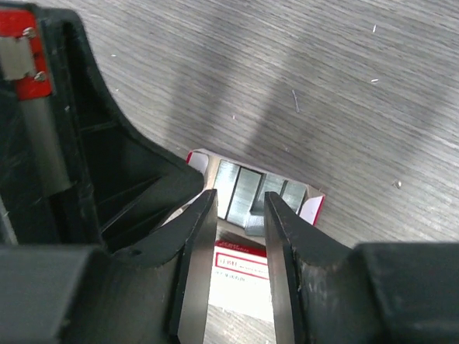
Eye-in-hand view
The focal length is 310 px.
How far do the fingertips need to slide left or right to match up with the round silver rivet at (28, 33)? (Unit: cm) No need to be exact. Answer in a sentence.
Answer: Seen from the wrist camera, the round silver rivet at (28, 33) is offset from the fingertips by 5 centimeters left.
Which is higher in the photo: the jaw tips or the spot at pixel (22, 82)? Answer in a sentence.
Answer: In the photo, the spot at pixel (22, 82) appears higher than the jaw tips.
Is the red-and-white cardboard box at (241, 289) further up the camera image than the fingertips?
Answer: No.
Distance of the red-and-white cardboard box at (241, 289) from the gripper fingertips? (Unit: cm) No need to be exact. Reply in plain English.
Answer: Straight-line range from the fingertips to the red-and-white cardboard box at (241, 289): 7 centimeters.
